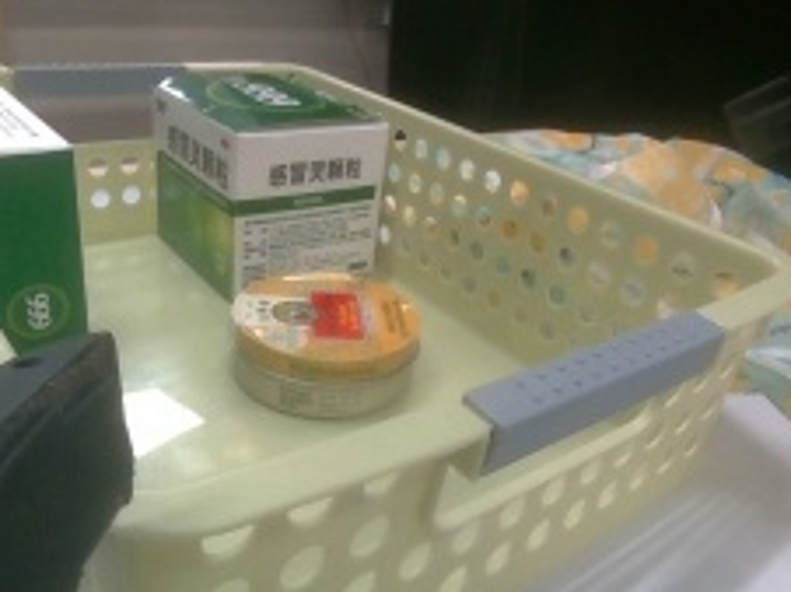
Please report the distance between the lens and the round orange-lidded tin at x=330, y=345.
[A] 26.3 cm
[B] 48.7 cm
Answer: [A] 26.3 cm
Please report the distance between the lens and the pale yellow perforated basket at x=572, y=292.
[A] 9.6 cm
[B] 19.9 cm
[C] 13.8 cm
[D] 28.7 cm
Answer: [D] 28.7 cm
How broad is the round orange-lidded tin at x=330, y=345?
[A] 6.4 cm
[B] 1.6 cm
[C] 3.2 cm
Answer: [A] 6.4 cm
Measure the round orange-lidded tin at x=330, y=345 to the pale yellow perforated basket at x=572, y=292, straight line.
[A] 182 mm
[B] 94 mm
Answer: [B] 94 mm
